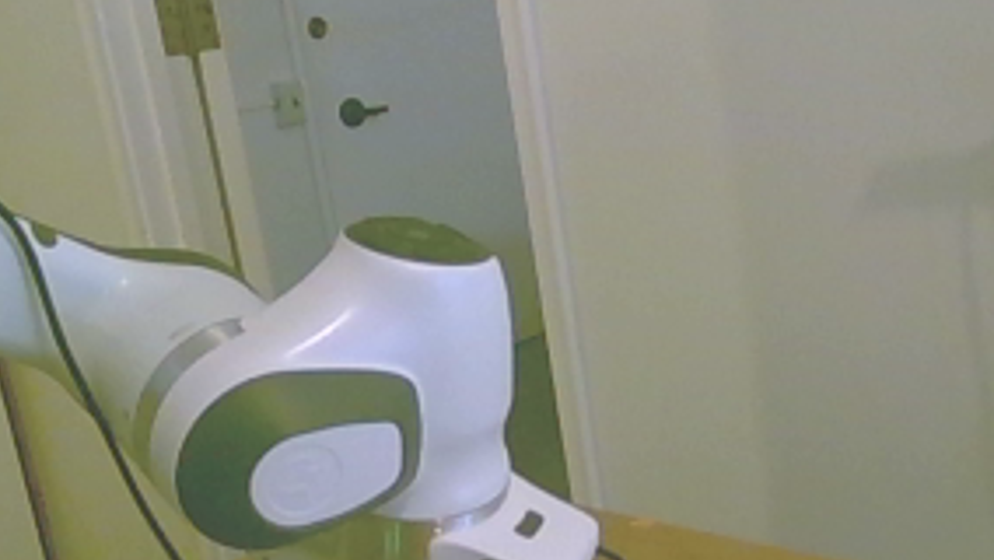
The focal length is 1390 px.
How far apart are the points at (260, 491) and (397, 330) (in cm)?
9.1
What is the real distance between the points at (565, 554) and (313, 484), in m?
0.142
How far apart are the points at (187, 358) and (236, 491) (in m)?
0.064
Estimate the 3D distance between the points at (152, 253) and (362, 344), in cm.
14.1
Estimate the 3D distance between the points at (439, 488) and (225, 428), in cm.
12.0
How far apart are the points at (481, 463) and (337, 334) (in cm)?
10.6
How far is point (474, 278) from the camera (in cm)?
63.2
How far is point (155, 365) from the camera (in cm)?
60.8
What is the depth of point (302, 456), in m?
0.585
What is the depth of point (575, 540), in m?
0.691
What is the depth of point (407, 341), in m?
0.617
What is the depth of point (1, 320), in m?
0.612
